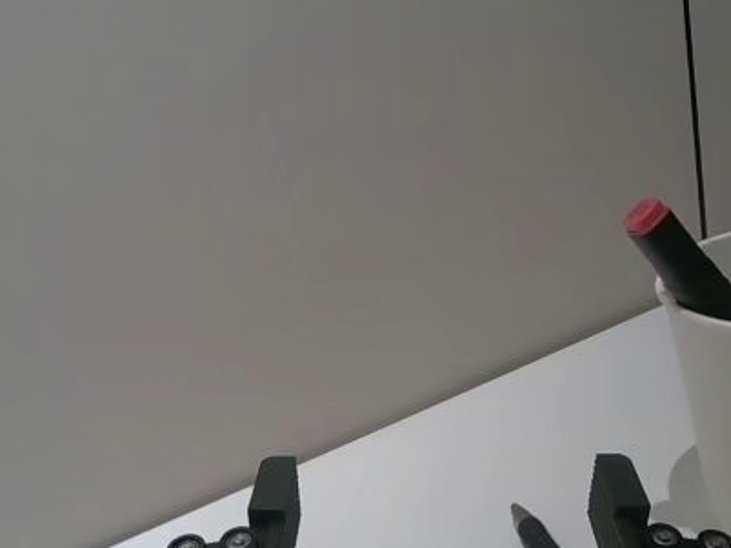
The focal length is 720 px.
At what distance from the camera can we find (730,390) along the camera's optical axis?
22.6 cm

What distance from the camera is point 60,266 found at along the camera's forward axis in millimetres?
353

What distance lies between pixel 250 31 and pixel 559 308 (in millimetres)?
247

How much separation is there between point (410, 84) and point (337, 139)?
0.160 ft

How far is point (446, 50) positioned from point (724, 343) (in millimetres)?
231

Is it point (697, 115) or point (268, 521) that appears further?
point (697, 115)

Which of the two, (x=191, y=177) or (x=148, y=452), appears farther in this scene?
(x=148, y=452)

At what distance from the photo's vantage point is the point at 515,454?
0.368 meters

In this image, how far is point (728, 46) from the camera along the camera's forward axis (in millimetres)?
445

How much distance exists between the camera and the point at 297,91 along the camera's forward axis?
36.8 centimetres

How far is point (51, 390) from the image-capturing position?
0.365m

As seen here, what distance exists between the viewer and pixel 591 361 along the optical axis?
0.433m

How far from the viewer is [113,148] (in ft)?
1.142

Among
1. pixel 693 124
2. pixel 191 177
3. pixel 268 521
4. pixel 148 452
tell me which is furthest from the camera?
pixel 693 124

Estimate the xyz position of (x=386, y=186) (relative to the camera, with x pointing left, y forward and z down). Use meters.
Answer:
(-0.012, 0.396, -0.047)

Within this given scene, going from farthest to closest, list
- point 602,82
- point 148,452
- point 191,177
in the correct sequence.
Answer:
point 602,82 > point 148,452 > point 191,177

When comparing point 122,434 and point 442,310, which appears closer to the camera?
point 122,434

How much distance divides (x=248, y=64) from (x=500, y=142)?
0.146 metres

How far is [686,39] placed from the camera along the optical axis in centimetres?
43.8

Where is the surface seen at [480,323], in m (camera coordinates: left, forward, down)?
(-0.071, 0.438, 0.030)

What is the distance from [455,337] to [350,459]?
97 mm

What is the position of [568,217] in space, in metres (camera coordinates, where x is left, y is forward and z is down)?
(-0.126, 0.439, -0.035)

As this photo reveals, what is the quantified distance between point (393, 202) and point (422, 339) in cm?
8.5
